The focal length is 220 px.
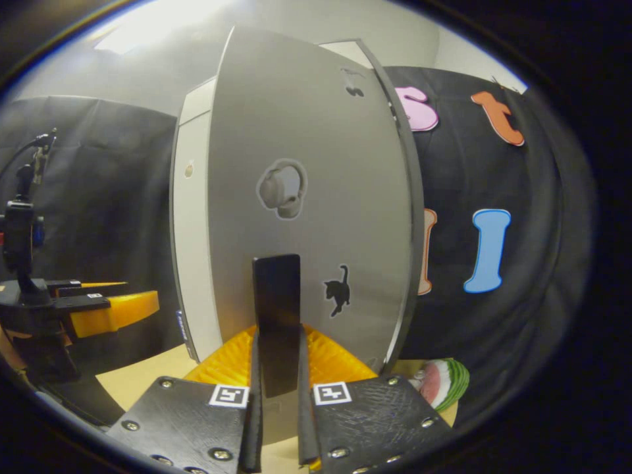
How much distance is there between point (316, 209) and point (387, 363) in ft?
0.789

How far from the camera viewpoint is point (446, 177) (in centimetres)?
51.9

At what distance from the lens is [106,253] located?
1.523ft

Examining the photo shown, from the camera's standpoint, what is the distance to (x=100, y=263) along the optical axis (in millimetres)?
438

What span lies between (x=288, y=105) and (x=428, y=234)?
558mm

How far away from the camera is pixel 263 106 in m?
0.138

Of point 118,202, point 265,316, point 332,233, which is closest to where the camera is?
point 265,316

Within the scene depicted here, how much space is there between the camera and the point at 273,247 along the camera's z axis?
0.148 m

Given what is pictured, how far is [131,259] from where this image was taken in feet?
1.796

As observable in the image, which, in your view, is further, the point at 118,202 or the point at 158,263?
the point at 158,263

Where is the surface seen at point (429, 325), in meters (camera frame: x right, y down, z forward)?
(0.400, 0.326, 0.579)

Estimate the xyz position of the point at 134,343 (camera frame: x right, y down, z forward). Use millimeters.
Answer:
(-736, 519, 520)

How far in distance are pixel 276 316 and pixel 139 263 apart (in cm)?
76.9

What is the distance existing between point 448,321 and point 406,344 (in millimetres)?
178

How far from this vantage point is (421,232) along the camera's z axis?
8.50 inches

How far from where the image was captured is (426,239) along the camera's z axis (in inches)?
22.27

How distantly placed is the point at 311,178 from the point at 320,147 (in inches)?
1.41

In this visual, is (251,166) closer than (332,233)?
Yes

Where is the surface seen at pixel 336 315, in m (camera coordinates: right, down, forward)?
(0.022, 0.084, 0.186)

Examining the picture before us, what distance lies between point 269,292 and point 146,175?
831mm

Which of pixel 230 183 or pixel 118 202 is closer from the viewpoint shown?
pixel 230 183

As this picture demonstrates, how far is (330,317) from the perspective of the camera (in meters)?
0.181

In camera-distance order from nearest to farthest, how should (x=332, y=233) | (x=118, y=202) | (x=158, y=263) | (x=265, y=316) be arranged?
(x=265, y=316)
(x=332, y=233)
(x=118, y=202)
(x=158, y=263)
